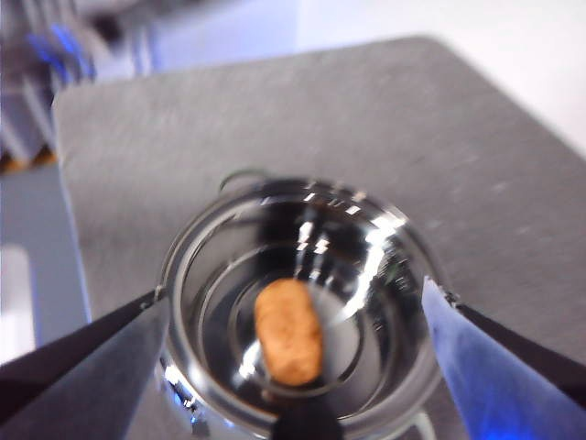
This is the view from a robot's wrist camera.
Prompt: Guess how far the orange-brown potato seen at [288, 331] is from the lens. Give it in centimeters. Leave out the unit.
Response: 38.7

Prompt: what is distance of the surface at [100, 286] to the camera
Give it in centimeters. Leave out the unit.
Response: 45.6

Prompt: Can you estimate how far the surface at [429, 16] is from the orange-brown potato seen at [288, 331], in centimeters? Leave out the unit.
Response: 79.0

Prompt: depth of the surface at [307, 233]
Give it in centimeters. Leave out the unit.
Response: 43.2

Prompt: Report the depth value at the surface at [535, 111]. Give it in centimeters. Leave out the unit.
Response: 75.4

Prompt: the depth at the surface at [111, 360], in centimeters? Leave out the unit.
Response: 8.1

Prompt: Depth of the surface at [268, 151] from the viewer, in centimeters? Leave out the unit.
Response: 61.6

Prompt: Which is closer to where the photo was taken from, the surface at [428, 252] or the surface at [429, 16]?
Response: surface at [428, 252]

